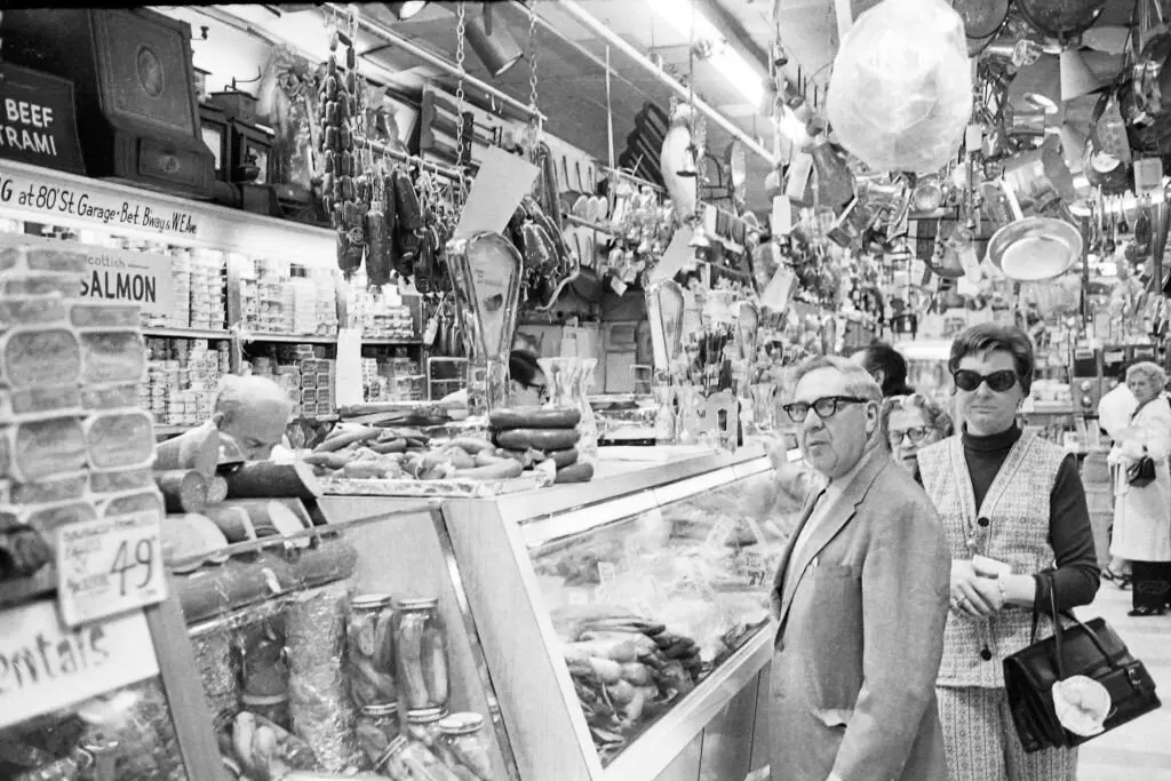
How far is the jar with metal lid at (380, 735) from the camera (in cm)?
182.8
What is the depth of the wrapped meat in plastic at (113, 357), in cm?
103.2
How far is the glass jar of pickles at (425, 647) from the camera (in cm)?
186.1
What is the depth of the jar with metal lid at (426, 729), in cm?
183.3
